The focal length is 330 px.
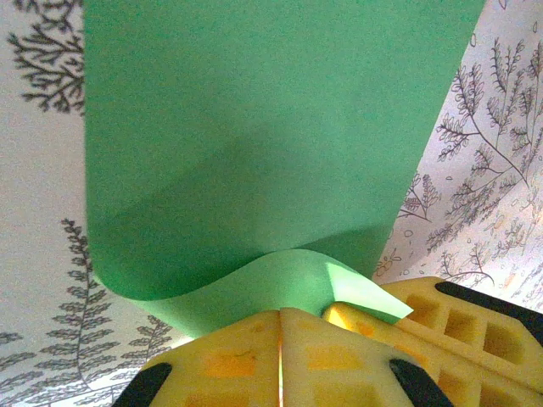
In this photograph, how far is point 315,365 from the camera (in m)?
0.07

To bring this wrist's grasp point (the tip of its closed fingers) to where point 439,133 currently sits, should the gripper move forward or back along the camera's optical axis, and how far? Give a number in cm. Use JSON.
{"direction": "forward", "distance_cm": 2.2}

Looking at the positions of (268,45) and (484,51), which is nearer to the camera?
(268,45)

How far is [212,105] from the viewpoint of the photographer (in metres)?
0.07

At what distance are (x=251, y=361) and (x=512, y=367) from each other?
0.08 m

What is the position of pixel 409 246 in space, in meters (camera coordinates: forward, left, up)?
(0.138, -0.057, -0.018)

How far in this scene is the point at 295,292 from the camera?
3.96 inches

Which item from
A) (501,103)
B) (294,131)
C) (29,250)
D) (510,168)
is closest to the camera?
(29,250)

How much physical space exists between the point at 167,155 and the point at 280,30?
35 mm

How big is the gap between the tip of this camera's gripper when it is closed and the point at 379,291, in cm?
3.5

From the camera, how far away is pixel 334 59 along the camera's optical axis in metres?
0.08

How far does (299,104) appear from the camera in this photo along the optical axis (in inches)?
3.09

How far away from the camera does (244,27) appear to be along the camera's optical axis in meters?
0.06

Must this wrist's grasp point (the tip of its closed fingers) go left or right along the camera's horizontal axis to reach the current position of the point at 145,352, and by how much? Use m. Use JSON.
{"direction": "left", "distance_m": 0.036}

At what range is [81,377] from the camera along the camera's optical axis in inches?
3.10

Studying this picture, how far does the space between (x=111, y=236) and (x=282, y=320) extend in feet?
0.14

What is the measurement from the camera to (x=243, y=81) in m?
0.07

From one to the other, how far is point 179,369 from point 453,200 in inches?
5.10

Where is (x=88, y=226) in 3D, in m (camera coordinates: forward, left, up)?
(0.065, 0.037, -0.004)

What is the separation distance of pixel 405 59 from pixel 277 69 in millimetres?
43

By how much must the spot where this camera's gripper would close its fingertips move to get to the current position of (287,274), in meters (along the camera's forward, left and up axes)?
(0.004, -0.002, 0.014)

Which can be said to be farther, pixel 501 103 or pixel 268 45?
pixel 501 103

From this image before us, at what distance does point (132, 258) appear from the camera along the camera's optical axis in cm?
7.3

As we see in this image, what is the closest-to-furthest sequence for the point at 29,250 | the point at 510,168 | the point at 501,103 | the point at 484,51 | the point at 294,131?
the point at 29,250 < the point at 294,131 < the point at 484,51 < the point at 501,103 < the point at 510,168

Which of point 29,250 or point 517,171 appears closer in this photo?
point 29,250

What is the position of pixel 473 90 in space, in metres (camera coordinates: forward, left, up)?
(0.115, -0.070, 0.040)
